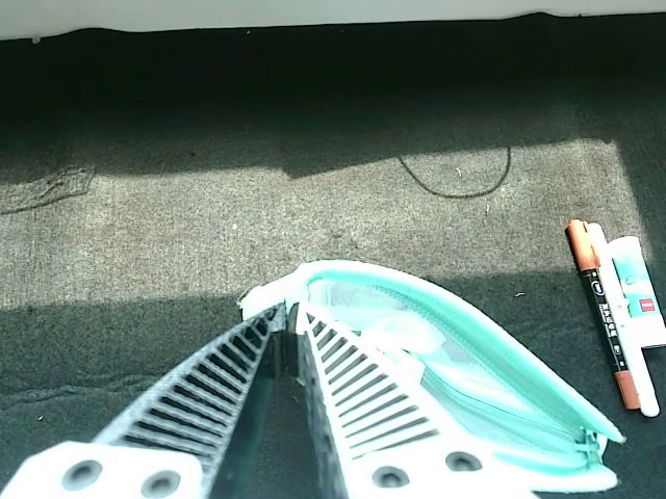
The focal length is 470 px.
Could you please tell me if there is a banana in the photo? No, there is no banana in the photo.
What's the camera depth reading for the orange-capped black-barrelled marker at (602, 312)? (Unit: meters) Looks like 0.300 meters.
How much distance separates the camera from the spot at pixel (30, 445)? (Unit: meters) 0.263 meters.
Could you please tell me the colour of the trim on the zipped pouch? Mint green
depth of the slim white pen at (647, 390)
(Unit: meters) It's roughly 0.288 meters from the lens.
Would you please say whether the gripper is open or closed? The gripper appears closed, with its fingertips together at the edge of the pouch.
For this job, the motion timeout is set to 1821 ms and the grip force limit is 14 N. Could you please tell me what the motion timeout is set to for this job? The motion timeout is set to 1821 ms.
